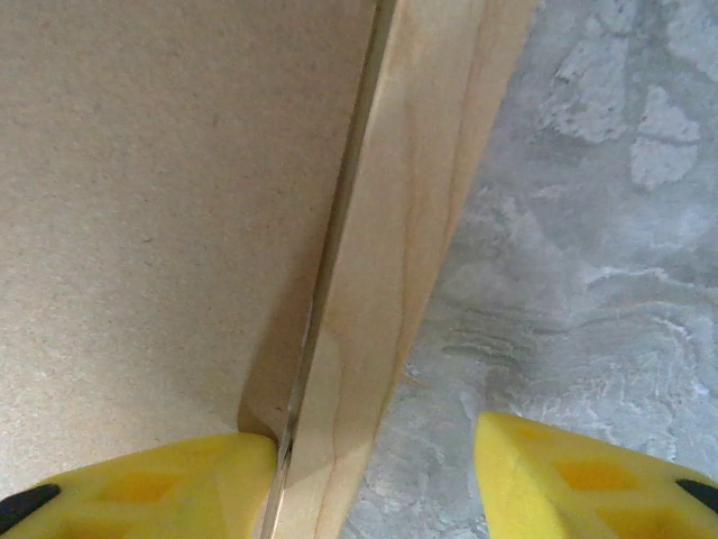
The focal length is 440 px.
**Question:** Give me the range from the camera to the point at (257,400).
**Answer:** about 0.083 m

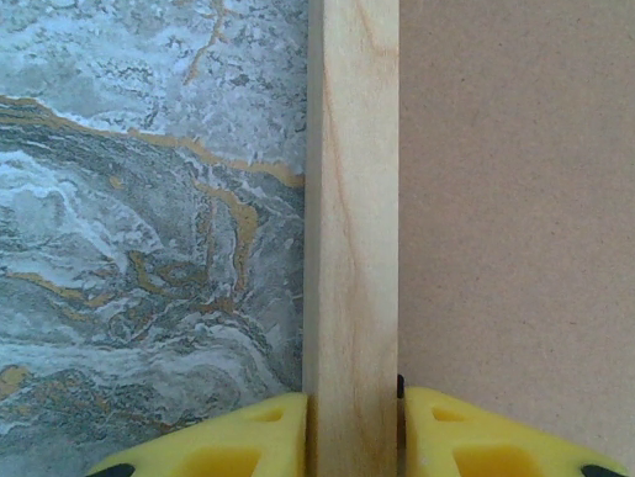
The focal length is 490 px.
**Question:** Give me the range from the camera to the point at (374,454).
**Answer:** about 0.090 m

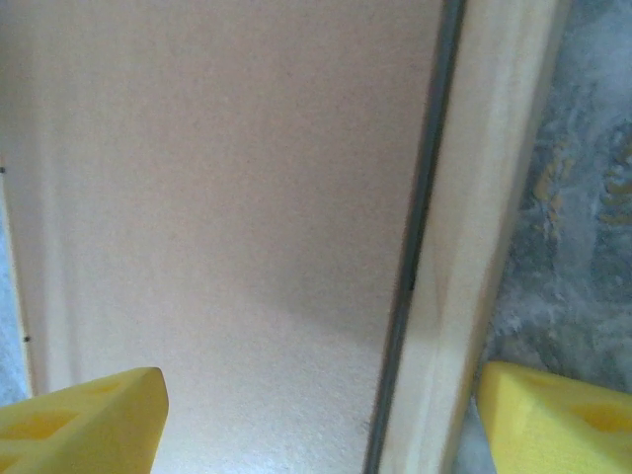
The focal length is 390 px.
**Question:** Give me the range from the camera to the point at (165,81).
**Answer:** about 0.150 m

